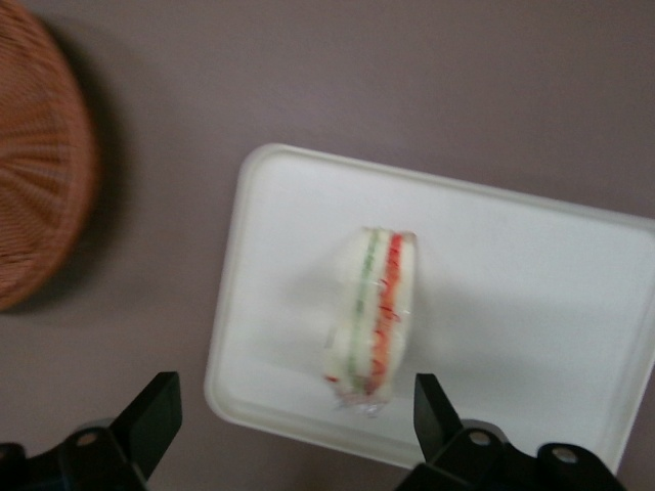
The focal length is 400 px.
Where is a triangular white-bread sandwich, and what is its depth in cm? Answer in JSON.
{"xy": [366, 342], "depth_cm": 33.8}
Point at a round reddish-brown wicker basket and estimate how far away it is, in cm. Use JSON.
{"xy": [46, 138], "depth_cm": 36.0}
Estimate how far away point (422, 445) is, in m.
0.135
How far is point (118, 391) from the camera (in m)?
0.403
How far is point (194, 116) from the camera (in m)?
0.359
